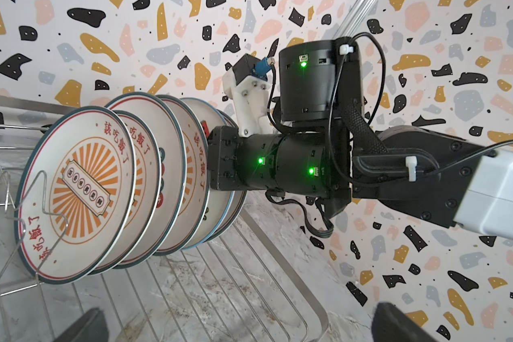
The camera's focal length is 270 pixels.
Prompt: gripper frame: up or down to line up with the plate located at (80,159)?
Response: Down

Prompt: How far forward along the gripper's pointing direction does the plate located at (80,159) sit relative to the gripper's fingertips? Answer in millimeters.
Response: 218 mm

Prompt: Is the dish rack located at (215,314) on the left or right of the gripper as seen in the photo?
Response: Left

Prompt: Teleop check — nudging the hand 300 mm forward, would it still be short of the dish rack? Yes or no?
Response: No

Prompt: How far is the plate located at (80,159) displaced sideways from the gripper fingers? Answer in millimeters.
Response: Left: 182 mm

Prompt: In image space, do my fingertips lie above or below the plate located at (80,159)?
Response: Below

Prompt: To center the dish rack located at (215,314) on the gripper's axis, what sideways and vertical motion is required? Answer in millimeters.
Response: Left: 34 mm, down: 266 mm

